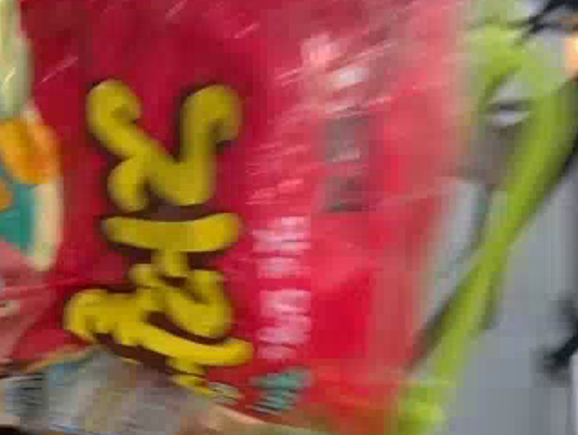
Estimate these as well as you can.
### the depth at the surface at (568, 253)? Give it in meters.
2.49 meters

### Of the surface at (518, 410) and the surface at (566, 295), which has the smaller depth?
the surface at (518, 410)

### please estimate depth for the surface at (560, 313)
Give it in meters.
2.19 meters

